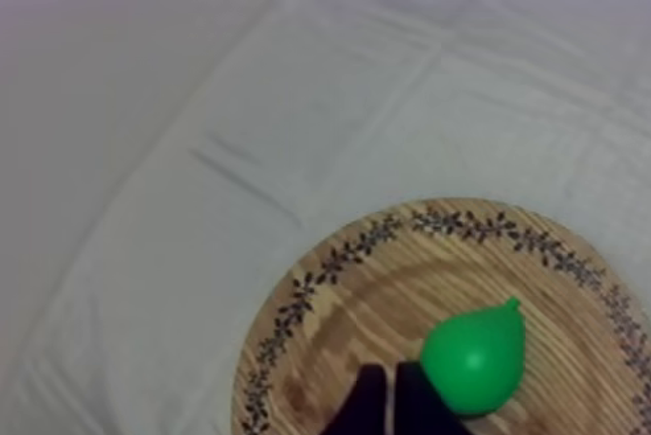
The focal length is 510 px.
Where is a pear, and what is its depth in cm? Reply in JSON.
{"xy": [474, 361], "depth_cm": 32.6}
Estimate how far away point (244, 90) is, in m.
0.529
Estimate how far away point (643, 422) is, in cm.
31.9
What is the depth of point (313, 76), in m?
0.511
